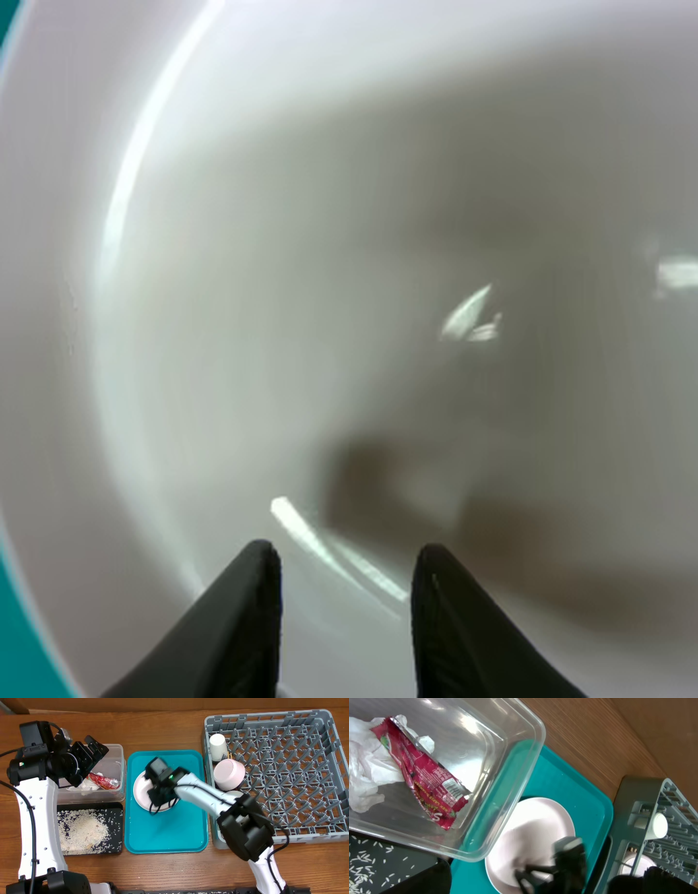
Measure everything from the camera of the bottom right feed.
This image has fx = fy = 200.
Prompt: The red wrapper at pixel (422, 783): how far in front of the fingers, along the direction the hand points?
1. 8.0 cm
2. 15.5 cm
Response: 2

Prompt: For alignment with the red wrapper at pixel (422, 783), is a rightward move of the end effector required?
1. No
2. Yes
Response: 1

